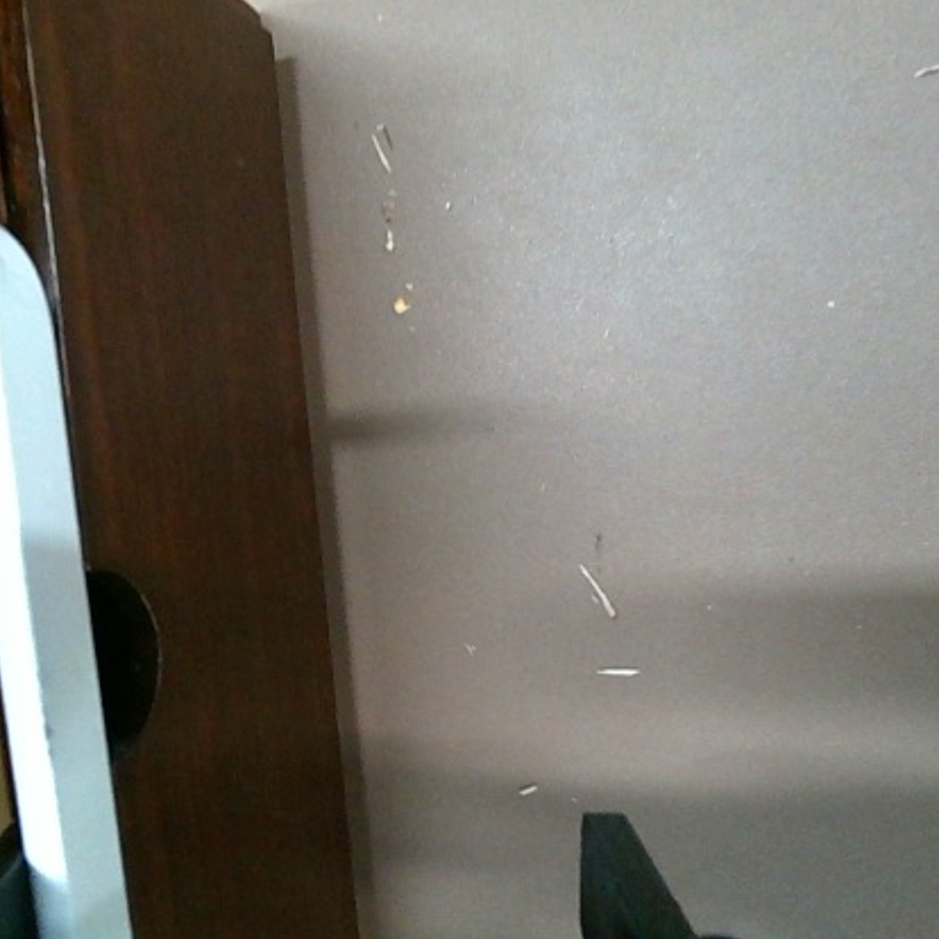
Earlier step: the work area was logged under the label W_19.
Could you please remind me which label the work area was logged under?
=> W_19
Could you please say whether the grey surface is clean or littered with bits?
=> Littered with small bits
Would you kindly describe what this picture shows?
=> A grey surface scattered with small pale slivers and crumbs lies beside a dark brown panel with a rounded dark opening, with a white rounded-edged object at the far left and a dark tip at the bottom.
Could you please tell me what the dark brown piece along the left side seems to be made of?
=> It seems to be made of wood or a wood-look material.
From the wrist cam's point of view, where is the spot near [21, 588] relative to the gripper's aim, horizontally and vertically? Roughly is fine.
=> Left by 0.04 m and up by 0.05 m
